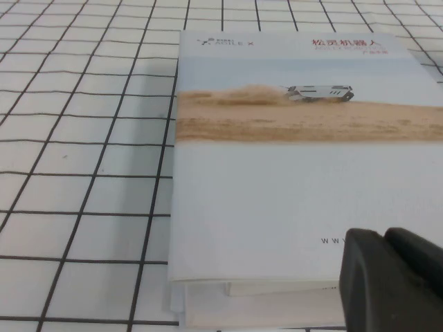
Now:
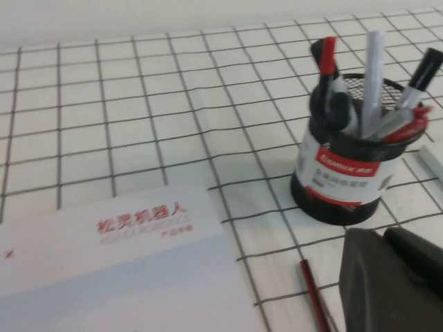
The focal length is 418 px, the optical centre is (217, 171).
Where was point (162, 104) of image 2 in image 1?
[343, 15]
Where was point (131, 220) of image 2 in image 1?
[337, 43]
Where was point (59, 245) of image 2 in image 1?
[285, 45]
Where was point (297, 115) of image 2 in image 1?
out of view
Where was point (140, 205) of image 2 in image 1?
[344, 37]
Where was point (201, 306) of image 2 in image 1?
[398, 84]
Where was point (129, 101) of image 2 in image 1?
[315, 11]
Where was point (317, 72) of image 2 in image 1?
out of view
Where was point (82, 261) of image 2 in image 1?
[302, 54]
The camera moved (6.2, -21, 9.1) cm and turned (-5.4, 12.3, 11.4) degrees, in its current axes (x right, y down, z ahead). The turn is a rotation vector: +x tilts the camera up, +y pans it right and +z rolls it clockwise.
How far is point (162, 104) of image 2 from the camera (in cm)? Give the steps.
Match in image 1: (343, 15)
Lens distortion: small
With the camera's turn undone = (343, 15) rotated by (5.4, -12.3, -11.4) degrees = (216, -39)
Parallax in y = -39 - 104 = -143 px
Pixels from centre = -39 - 171 = -210 px
Depth = (focal length * move down - pixels from centre * move ahead) / parallax = (418 * (-21) - (-210) * 9.1) / (-143) = (-8778 - (-1911)) / (-143) = -6867 / (-143) = 48.0 cm
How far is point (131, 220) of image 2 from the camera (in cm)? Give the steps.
Match in image 1: (337, 43)
Lens distortion: small
With the camera's turn undone = (337, 43) rotated by (5.4, -12.3, -11.4) degrees = (216, -9)
Parallax in y = -9 - 220 = -229 px
Pixels from centre = -9 - 171 = -180 px
Depth = (focal length * move down - pixels from centre * move ahead) / parallax = (418 * (-21) - (-180) * 9.1) / (-229) = (-8778 - (-1638)) / (-229) = -7140 / (-229) = 31.2 cm
